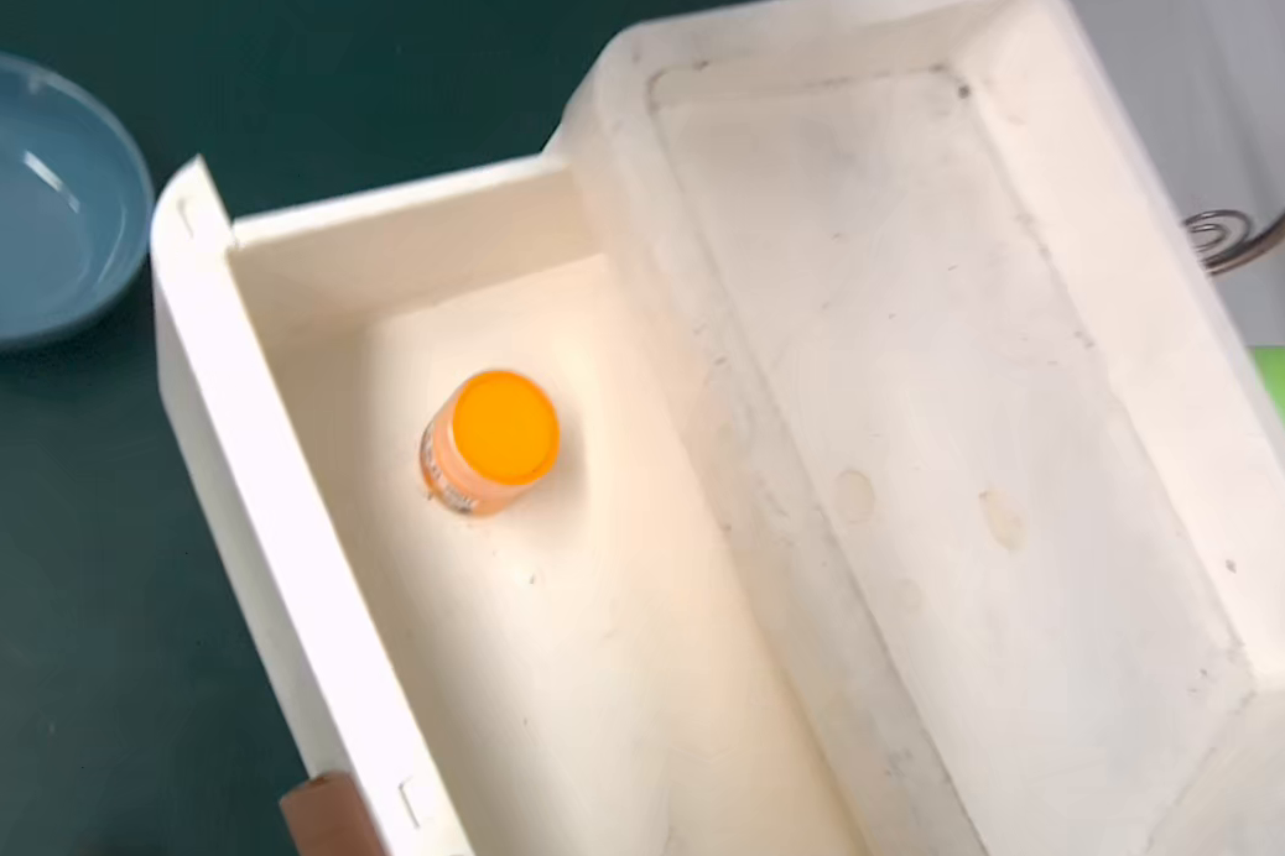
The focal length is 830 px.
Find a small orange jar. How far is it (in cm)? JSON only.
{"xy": [488, 447], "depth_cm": 23.5}
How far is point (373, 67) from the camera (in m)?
0.511
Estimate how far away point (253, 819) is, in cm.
35.5
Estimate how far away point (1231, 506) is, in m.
0.296
